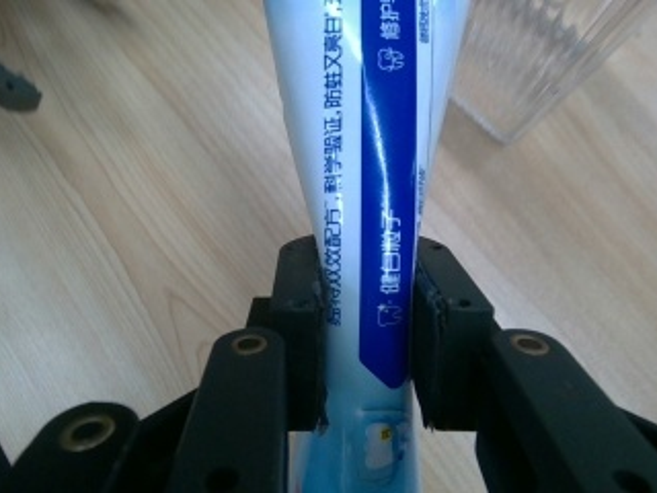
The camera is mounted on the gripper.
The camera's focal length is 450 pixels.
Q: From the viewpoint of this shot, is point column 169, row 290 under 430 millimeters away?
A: yes
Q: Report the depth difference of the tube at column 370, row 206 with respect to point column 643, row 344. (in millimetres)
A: -127 millimeters
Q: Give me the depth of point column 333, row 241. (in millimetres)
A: 82 millimeters
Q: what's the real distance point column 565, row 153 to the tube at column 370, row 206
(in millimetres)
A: 193 millimeters
